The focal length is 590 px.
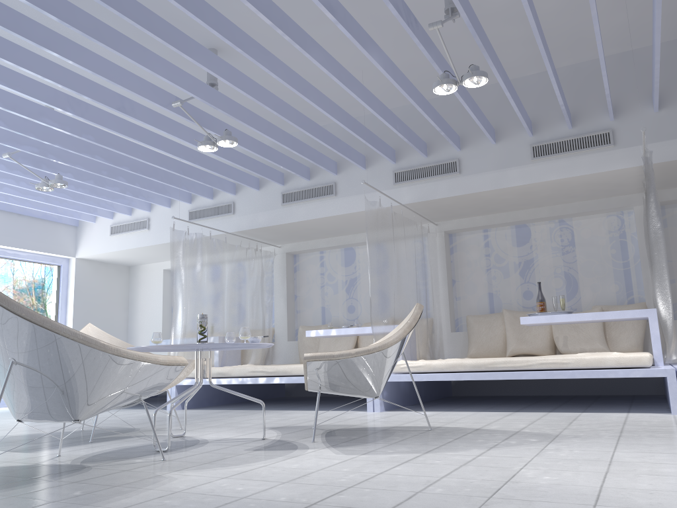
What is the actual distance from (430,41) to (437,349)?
356cm

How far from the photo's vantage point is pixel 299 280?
26.1 ft

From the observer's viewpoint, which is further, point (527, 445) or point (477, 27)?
point (477, 27)

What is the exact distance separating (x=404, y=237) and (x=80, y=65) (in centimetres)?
327

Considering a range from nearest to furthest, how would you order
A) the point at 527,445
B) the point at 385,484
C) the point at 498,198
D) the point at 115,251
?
1. the point at 385,484
2. the point at 527,445
3. the point at 498,198
4. the point at 115,251

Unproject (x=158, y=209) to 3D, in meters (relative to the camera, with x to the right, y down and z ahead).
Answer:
(-2.37, -0.59, 7.72)

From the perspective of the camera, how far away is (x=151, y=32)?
3621mm

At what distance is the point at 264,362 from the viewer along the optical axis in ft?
24.2

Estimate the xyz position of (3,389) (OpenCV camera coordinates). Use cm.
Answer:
(-134, 54, 235)

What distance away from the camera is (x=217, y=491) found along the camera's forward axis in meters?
1.99

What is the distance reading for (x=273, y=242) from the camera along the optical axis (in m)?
7.76

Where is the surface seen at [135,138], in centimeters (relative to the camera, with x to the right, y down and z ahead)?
(-184, -104, 531)

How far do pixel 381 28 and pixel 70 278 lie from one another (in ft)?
19.3

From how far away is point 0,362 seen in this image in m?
2.44

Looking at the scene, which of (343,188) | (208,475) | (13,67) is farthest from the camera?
(343,188)

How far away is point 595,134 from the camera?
17.3 feet

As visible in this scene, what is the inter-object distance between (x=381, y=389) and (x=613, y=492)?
165 cm

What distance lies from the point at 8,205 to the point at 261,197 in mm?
3351

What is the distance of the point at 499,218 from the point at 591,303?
1323mm

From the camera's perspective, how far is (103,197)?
23.3ft

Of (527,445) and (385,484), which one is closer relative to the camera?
(385,484)

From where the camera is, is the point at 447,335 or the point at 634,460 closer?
the point at 634,460

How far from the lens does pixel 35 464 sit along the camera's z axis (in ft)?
8.95
